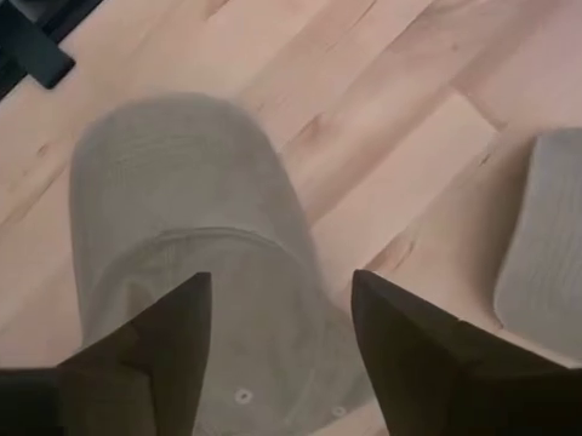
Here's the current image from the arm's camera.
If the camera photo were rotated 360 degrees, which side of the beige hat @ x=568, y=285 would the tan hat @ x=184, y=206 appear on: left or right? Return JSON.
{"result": "left"}
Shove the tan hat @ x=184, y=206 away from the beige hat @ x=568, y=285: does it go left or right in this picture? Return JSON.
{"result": "left"}
